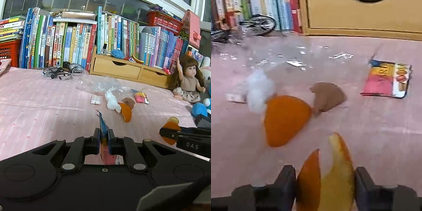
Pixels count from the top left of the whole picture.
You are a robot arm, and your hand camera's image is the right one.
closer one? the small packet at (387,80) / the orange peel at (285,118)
The orange peel.
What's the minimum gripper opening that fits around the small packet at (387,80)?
0.049 meters.
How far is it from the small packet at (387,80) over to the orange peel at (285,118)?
0.128 meters.
